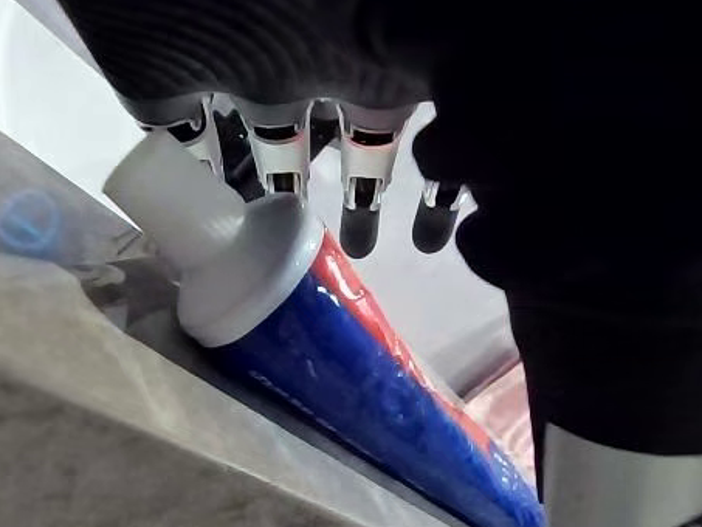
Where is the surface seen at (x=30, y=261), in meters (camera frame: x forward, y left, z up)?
(0.085, 0.055, 0.000)

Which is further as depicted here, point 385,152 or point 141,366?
point 385,152

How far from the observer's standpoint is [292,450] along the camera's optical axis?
8.8cm

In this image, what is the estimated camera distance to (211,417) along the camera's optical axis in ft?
0.255

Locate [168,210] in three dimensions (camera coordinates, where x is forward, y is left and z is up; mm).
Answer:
(94, 35, 10)

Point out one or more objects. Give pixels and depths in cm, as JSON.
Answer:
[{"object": "cap", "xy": [219, 248], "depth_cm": 9.5}]

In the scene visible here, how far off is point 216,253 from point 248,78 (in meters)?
0.035

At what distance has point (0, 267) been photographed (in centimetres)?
7.5

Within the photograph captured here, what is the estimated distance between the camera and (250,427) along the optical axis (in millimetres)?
84

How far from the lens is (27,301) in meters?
0.071

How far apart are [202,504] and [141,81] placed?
7.2 cm

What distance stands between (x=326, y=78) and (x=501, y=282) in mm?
38

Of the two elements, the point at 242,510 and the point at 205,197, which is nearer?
the point at 242,510

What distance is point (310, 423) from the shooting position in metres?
0.109

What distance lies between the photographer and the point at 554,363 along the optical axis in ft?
0.204

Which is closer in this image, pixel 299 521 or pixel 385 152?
pixel 299 521

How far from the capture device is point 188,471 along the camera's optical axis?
0.067 m

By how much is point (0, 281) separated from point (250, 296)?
0.038 m
